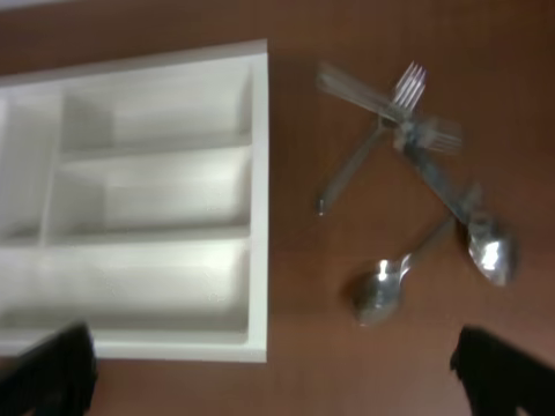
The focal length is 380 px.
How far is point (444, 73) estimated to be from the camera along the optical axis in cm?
44.4

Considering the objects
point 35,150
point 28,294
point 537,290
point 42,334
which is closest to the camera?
point 537,290

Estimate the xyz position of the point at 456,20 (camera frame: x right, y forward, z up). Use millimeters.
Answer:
(220, 460, 232)

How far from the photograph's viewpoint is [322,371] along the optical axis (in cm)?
37.8

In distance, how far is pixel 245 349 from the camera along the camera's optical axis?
0.34 m

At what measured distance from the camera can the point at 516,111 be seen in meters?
0.42

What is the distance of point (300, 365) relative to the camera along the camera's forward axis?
0.38 metres

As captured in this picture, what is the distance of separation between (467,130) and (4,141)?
1.858ft

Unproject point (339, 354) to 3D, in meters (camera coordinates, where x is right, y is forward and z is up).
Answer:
(0.062, 0.380, -0.148)

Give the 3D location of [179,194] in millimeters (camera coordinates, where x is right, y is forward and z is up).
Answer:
(-119, 455, 16)

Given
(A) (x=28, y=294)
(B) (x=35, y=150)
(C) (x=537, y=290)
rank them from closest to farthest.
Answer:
(C) (x=537, y=290) < (A) (x=28, y=294) < (B) (x=35, y=150)

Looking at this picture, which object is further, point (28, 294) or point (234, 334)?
point (28, 294)

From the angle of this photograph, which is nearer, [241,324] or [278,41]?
[241,324]

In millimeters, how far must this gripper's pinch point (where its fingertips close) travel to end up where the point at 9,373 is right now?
55

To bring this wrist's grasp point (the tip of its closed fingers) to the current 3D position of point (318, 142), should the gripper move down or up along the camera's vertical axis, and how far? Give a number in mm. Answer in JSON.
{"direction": "up", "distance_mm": 112}

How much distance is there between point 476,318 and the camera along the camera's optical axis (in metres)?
0.37

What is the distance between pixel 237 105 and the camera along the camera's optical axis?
47.4 centimetres

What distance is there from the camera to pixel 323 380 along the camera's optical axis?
376mm

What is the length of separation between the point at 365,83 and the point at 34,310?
486 millimetres

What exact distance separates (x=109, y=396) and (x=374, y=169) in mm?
385

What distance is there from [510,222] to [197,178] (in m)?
0.35

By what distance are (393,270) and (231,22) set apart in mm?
391

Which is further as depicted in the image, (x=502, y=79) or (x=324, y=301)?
(x=502, y=79)

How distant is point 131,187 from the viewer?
0.47 meters

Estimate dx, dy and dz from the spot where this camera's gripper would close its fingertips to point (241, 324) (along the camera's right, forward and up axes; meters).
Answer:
(-0.038, 0.306, -0.090)

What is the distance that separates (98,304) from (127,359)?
7.3 centimetres

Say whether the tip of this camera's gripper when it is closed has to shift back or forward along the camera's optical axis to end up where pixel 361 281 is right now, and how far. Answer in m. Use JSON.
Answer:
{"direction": "forward", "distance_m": 0.301}
